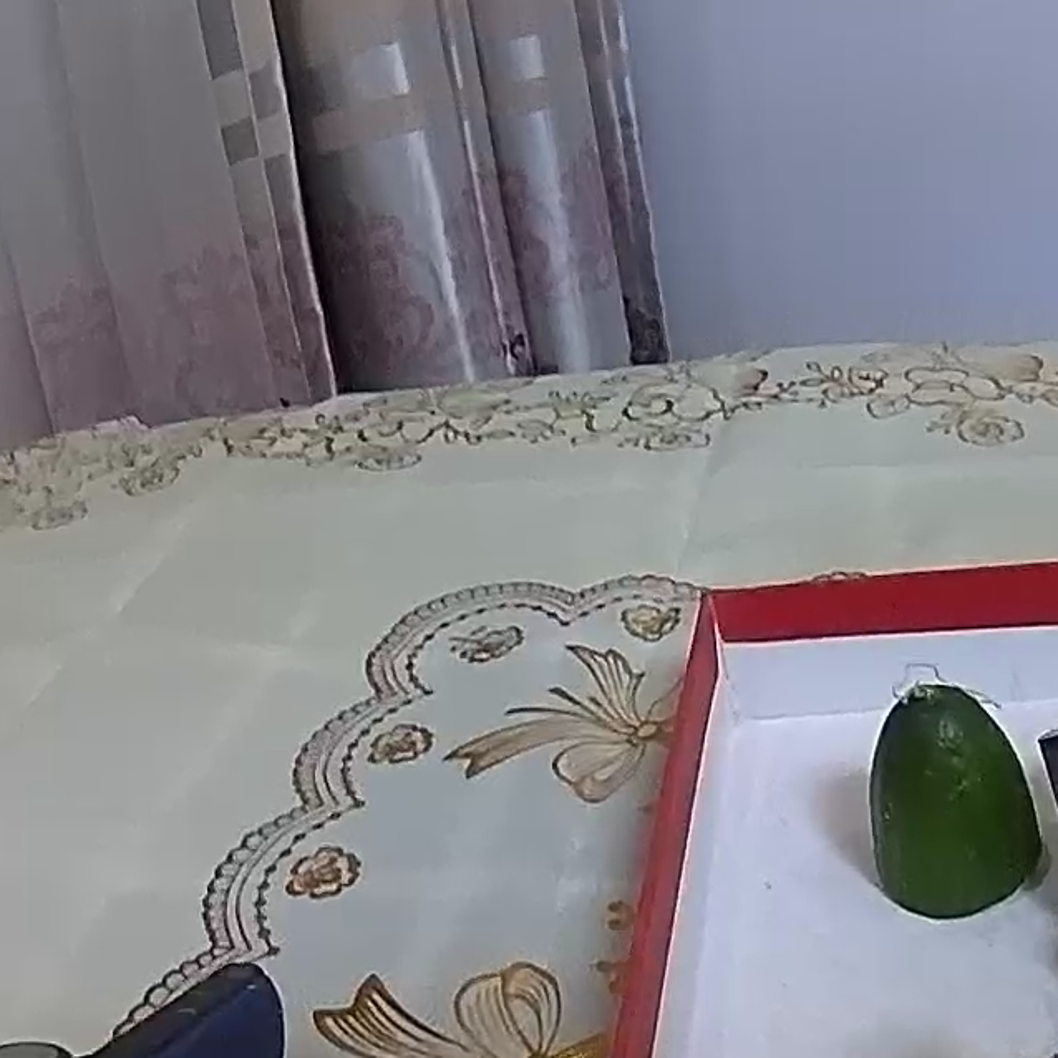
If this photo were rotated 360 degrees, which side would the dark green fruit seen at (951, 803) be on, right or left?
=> right
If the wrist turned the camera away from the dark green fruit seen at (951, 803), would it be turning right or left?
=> left
